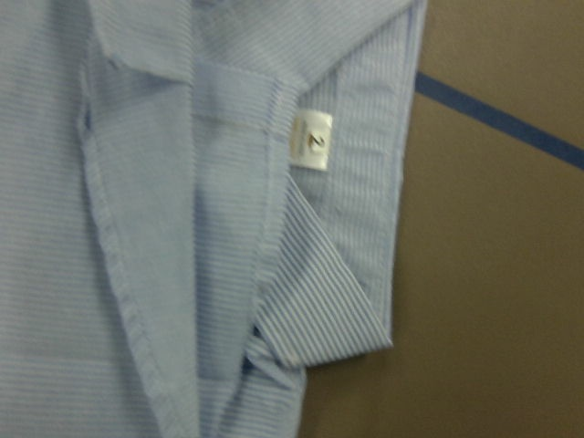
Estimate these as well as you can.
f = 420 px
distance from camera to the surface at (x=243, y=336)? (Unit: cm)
~16.9cm
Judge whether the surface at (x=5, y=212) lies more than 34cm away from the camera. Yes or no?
no
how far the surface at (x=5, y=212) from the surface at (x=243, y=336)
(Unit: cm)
~10.0cm
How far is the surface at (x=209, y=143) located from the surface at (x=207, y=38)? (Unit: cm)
~4.5cm
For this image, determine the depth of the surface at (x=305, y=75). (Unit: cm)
~18.0cm
